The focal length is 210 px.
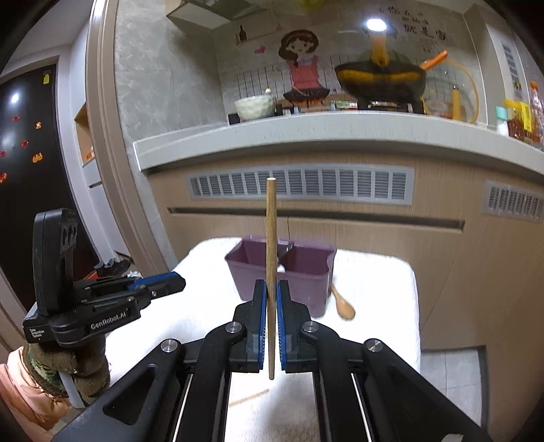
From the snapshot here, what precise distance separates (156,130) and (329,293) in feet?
2.573

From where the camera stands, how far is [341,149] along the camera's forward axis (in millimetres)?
379

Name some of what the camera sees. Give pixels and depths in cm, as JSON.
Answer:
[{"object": "chopstick", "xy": [271, 238], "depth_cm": 11.1}, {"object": "purple bin", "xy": [306, 282], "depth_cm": 30.9}]

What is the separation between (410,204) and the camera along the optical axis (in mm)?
369

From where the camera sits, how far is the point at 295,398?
223mm

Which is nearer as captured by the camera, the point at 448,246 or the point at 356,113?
the point at 356,113

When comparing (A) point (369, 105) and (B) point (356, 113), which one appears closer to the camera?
(B) point (356, 113)

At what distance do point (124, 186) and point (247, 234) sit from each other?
438mm

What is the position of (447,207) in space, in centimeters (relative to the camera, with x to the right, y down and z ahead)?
(38.2, -5.1, 33.1)

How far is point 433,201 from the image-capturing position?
0.343 metres

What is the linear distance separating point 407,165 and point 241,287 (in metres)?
0.409

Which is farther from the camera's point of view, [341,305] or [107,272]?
[107,272]

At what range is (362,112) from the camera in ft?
1.016

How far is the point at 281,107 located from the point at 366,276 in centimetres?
53.7

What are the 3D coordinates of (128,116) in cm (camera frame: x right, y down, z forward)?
(-48.4, -38.8, 51.1)

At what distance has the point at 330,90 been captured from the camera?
0.758 metres

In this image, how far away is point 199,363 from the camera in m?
0.057

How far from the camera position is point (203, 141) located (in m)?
0.463
